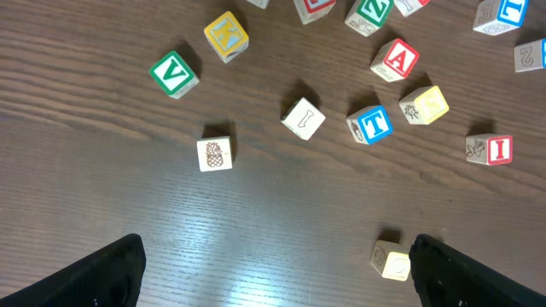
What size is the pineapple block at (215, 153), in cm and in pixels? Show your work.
True span ~ 3.1 cm
Endpoints: (198, 155), (231, 152)
Span in pixels = sqrt((231 - 198)**2 + (155 - 152)**2) = 33 px
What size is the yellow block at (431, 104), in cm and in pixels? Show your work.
True span ~ 3.0 cm
Endpoints: (419, 111), (444, 98)
Span in pixels = sqrt((444 - 419)**2 + (111 - 98)**2) = 28 px
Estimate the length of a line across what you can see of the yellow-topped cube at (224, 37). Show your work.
True span ~ 3.2 cm
Endpoints: (212, 47), (240, 26)
Span in pixels = sqrt((240 - 212)**2 + (47 - 26)**2) = 35 px
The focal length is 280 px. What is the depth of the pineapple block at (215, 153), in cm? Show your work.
Distance = focal length * true span / span in pixels = 280 * 3.1 / 33 = 26.3 cm
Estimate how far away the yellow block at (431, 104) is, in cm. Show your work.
Distance = focal length * true span / span in pixels = 280 * 3.0 / 28 = 30.0 cm
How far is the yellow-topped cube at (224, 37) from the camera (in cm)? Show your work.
Distance = focal length * true span / span in pixels = 280 * 3.2 / 35 = 25.6 cm
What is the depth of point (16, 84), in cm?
26.1
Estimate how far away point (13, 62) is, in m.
0.259
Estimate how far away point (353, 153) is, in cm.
30.9
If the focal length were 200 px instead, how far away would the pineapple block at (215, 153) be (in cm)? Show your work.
Distance = focal length * true span / span in pixels = 200 * 3.1 / 33 = 18.8 cm
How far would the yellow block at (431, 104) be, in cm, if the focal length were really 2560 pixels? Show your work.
Distance = focal length * true span / span in pixels = 2560 * 3.0 / 28 = 274.3 cm
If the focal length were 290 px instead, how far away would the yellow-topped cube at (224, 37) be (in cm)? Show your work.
Distance = focal length * true span / span in pixels = 290 * 3.2 / 35 = 26.5 cm
